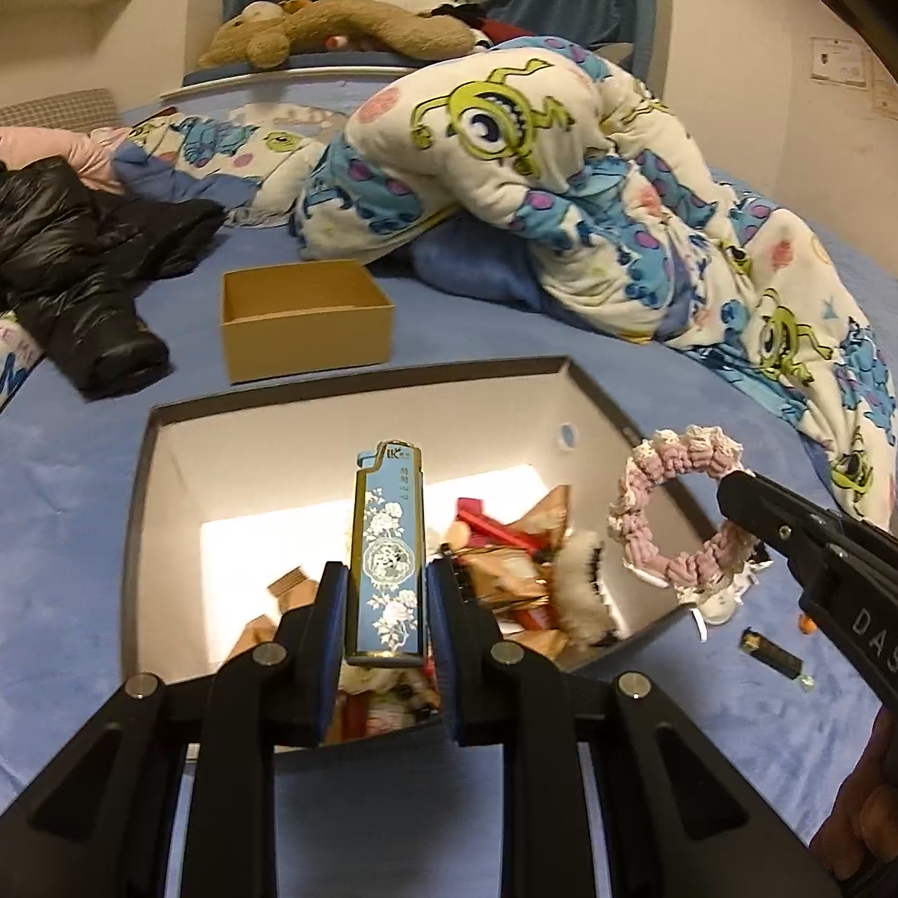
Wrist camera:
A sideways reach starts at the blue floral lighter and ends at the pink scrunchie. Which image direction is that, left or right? Right
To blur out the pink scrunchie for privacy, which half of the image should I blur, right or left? Right
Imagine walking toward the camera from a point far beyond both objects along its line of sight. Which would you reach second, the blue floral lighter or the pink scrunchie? The blue floral lighter
